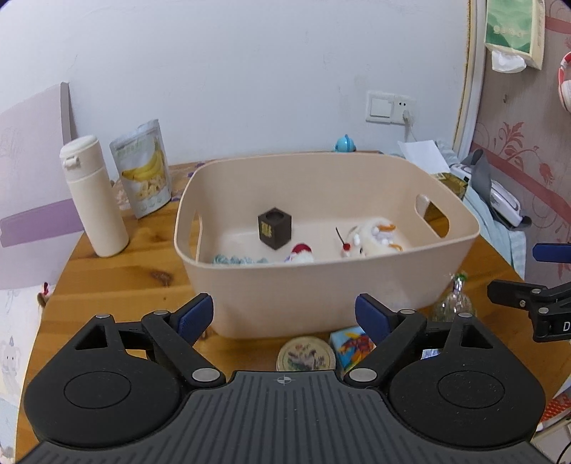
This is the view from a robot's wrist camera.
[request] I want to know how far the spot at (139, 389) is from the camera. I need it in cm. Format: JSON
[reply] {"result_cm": 5.0}
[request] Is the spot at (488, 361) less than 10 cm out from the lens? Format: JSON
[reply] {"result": true}
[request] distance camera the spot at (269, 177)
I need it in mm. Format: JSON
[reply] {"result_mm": 352}
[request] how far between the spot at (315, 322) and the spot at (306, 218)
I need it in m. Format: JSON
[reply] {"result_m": 0.193}
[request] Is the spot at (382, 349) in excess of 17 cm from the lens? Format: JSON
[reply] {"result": false}
